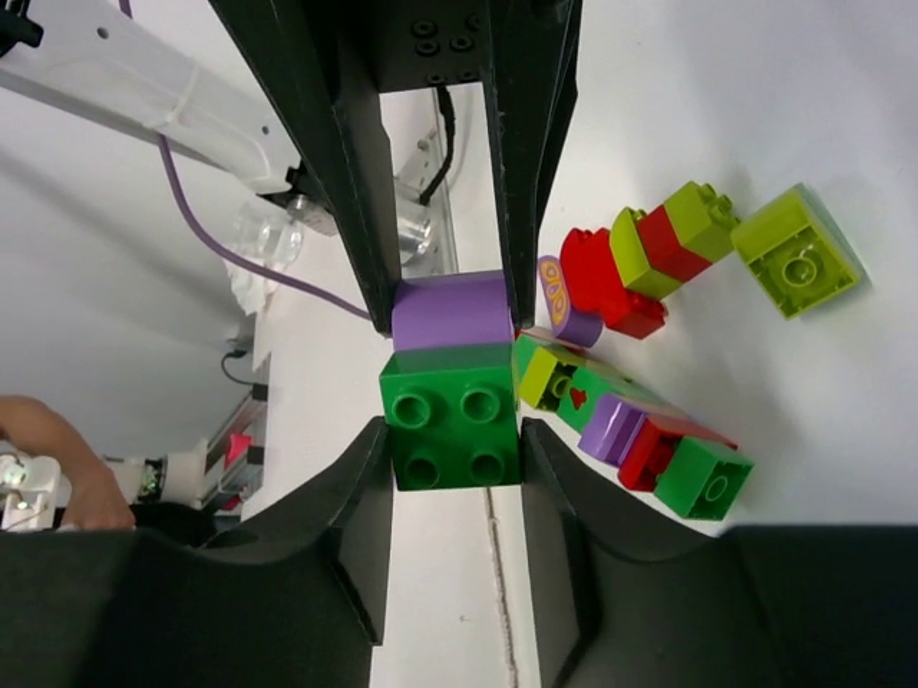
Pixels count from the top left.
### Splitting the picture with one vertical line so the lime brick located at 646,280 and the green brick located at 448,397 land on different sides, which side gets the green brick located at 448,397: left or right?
left

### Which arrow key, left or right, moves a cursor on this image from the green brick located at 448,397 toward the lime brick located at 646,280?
right

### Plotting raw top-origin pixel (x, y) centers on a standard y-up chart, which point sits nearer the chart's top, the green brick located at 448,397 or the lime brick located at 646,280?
the green brick

